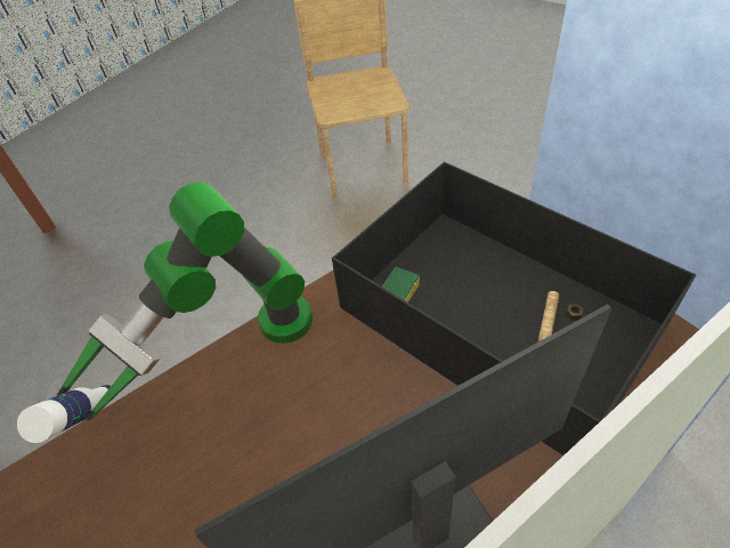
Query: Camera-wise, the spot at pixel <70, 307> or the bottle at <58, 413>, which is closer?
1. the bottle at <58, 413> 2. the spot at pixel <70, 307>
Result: 1.
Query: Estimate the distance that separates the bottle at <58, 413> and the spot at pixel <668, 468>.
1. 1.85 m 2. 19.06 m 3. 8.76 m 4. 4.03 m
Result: 1.
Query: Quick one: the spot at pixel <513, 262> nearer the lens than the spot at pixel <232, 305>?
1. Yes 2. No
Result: 1.
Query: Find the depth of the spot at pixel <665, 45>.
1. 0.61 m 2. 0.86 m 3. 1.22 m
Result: 3.
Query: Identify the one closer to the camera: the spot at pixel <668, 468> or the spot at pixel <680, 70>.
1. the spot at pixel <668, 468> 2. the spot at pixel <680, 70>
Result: 2.
